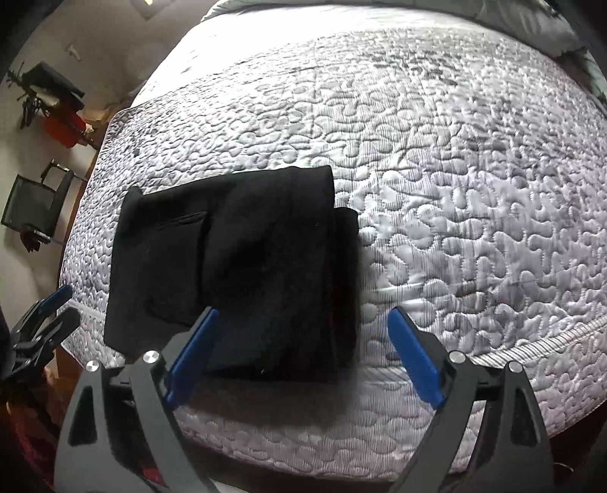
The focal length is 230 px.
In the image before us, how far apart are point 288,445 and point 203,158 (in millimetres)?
365

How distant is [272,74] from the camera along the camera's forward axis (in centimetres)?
33.6

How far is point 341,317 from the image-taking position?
0.562ft

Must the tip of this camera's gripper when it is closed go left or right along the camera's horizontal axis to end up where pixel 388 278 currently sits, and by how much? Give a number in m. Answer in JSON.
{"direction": "right", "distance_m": 0.068}

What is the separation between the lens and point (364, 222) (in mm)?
201

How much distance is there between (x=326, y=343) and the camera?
146 mm

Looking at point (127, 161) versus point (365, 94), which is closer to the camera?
point (365, 94)

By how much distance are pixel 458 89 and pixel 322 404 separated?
0.407 meters

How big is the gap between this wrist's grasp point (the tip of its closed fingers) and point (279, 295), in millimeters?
32

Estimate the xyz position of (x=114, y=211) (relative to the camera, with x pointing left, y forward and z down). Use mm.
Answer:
(371, 337, -75)

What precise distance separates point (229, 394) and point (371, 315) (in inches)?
6.16

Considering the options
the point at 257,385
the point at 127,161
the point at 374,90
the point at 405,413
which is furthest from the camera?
the point at 127,161

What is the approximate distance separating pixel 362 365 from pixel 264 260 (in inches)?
4.62

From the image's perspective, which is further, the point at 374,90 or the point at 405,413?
the point at 374,90

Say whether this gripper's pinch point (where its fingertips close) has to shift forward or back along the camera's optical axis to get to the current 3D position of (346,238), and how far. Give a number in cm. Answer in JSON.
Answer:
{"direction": "forward", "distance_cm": 5.1}

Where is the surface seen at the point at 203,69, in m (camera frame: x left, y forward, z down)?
(0.297, 0.482, -0.530)

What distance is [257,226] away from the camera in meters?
0.161

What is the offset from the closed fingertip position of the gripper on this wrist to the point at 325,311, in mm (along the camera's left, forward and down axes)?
(-12, 18, 4)

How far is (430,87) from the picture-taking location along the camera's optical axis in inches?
8.76

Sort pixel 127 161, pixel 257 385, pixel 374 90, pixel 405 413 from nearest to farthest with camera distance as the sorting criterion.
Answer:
pixel 405 413 < pixel 257 385 < pixel 374 90 < pixel 127 161

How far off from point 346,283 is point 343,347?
5.3 centimetres

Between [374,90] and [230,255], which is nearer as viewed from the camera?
[230,255]

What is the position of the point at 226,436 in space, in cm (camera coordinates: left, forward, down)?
(8.2, 17.5, 19.6)

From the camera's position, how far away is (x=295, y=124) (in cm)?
25.6

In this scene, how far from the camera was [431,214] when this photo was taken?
0.181 metres

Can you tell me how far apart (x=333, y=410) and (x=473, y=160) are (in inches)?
10.73

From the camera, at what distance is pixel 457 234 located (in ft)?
0.564
